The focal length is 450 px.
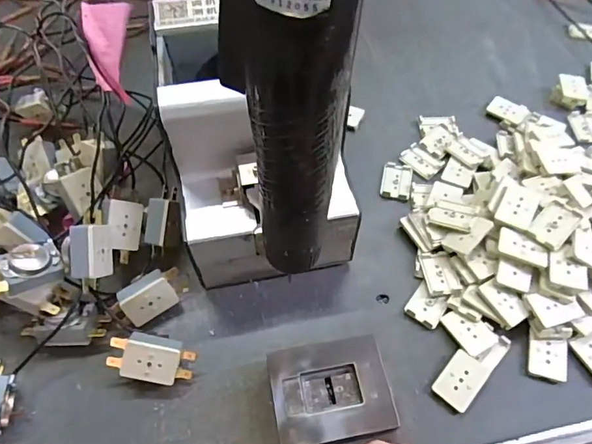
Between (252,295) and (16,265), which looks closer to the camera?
(16,265)

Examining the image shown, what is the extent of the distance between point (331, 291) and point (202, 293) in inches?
4.22

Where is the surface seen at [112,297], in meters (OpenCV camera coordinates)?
(-0.143, 0.059, 0.350)

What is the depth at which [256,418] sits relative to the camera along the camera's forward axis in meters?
0.322

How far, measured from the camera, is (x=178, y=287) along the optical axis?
0.373m

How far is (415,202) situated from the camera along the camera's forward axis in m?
0.415

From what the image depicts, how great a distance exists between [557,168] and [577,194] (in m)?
0.028

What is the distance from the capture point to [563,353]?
337 mm

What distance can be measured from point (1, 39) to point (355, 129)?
0.392 m

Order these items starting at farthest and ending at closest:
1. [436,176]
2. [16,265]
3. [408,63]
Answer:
[408,63] → [436,176] → [16,265]

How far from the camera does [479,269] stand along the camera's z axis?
1.183ft

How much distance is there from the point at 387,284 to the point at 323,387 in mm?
106

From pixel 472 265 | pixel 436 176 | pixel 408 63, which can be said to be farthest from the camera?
pixel 408 63

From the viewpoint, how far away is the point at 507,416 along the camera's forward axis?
0.324m

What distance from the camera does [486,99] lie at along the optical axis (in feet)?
1.599

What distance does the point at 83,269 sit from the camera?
1.045 feet

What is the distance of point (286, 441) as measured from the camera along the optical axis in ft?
0.959

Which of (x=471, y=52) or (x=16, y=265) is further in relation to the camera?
(x=471, y=52)

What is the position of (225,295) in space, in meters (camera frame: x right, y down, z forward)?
(-0.059, 0.061, 0.374)

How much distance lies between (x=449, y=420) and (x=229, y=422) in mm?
157

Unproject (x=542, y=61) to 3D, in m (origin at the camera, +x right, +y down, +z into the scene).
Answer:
(0.282, -0.184, 0.513)

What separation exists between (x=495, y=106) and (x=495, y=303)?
232 mm

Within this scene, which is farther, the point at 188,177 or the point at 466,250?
the point at 466,250
